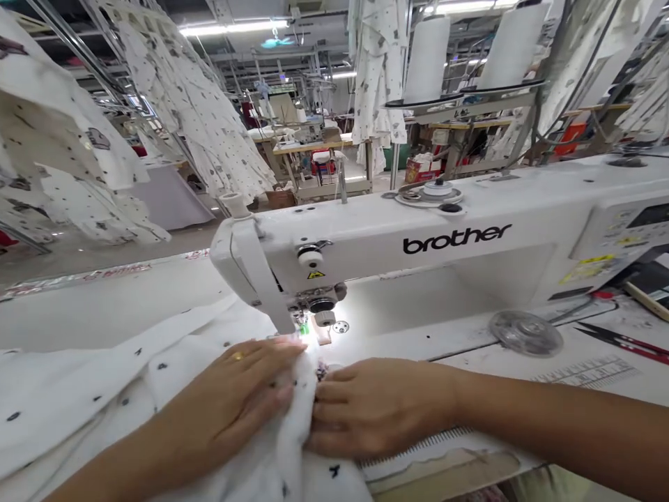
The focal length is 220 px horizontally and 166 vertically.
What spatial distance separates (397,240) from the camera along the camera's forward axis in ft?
0.533

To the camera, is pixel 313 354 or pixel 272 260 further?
pixel 313 354

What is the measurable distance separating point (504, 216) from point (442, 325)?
0.210 m

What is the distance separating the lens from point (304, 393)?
20.6 cm

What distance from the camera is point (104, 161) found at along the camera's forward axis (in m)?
0.393

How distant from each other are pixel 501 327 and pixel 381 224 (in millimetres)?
253

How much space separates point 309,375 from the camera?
0.226 m

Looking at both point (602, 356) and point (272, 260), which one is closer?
point (272, 260)

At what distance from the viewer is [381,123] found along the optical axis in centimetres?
152.9

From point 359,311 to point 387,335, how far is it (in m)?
0.058

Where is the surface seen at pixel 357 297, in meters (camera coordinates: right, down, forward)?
(0.036, 0.097, 0.344)

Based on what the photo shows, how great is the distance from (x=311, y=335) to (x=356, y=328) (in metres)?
0.063

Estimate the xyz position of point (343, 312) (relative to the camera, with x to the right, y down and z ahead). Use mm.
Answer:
(13, 120, 323)

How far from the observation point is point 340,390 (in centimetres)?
18.6

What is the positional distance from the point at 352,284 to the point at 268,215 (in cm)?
23.5

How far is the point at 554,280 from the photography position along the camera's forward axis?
0.838ft

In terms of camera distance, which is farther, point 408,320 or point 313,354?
point 408,320

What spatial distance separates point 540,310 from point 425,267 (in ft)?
0.544

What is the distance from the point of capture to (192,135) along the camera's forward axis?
1264mm

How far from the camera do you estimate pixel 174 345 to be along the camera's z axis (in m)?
0.276

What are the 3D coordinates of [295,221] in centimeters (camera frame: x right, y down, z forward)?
(-3.1, -3.0, 17.0)
